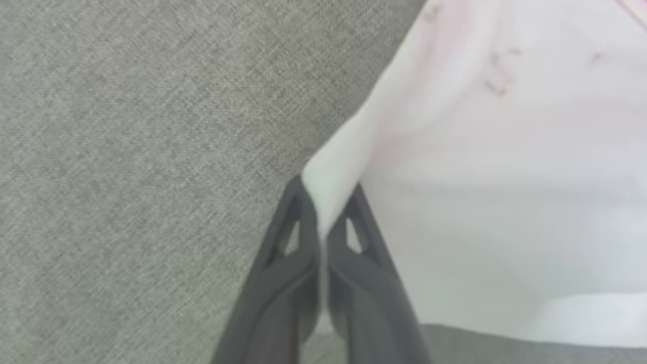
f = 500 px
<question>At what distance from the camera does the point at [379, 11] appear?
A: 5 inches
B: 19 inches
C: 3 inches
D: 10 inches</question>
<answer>A</answer>
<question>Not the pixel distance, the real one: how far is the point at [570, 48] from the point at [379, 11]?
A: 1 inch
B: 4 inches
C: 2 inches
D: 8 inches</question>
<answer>C</answer>
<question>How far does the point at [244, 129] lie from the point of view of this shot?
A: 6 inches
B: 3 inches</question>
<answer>A</answer>
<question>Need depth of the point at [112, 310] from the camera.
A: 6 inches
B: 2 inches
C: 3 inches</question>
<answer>A</answer>
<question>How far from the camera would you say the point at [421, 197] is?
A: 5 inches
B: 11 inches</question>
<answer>A</answer>
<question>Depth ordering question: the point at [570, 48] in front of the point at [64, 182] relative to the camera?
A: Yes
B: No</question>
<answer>A</answer>
